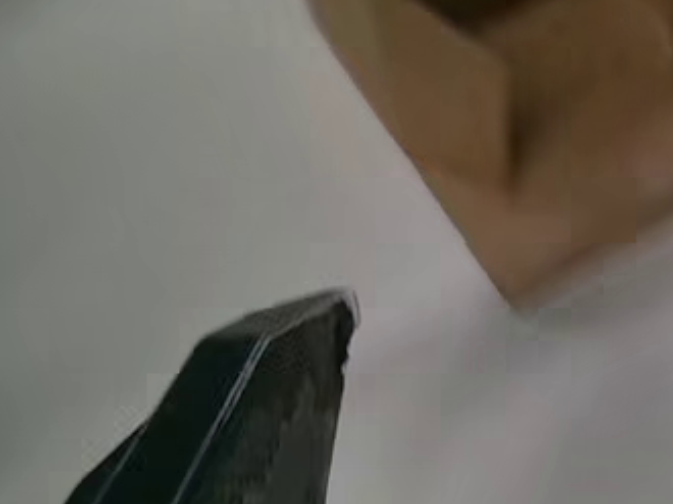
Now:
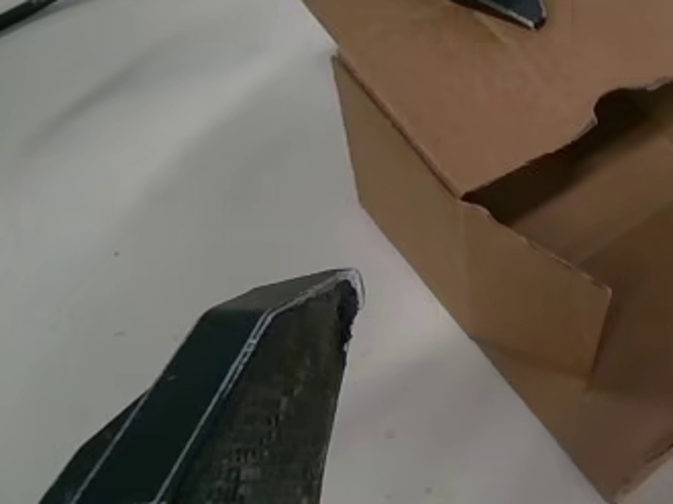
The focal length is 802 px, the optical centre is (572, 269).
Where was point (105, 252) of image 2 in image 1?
[34, 21]
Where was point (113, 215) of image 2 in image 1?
out of view
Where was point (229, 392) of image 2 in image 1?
on the gripper
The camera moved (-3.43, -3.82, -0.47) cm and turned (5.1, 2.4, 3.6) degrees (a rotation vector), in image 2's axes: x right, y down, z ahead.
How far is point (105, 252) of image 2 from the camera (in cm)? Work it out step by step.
Same point in image 1: (34, 21)
Lens distortion: too large to triangulate
Depth by eye ≈ 24.3 cm
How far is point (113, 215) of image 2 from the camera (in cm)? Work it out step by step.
Same point in image 1: out of view, so can't triangulate
Depth by eye ≈ 25.1 cm
